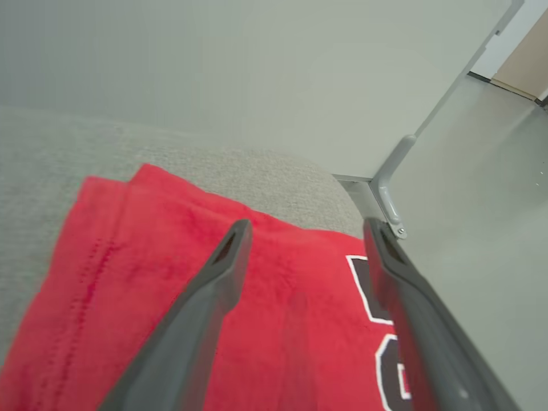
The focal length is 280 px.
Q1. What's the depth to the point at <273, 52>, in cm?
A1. Approximately 49.1 cm.

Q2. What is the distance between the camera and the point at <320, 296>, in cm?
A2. I'd estimate 14.0 cm.

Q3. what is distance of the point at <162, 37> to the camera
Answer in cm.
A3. Roughly 44.9 cm from the viewpoint.

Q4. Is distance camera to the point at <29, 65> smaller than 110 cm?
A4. yes

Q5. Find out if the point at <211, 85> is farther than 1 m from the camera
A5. no

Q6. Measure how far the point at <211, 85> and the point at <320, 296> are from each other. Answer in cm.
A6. That's roughly 48.3 cm.

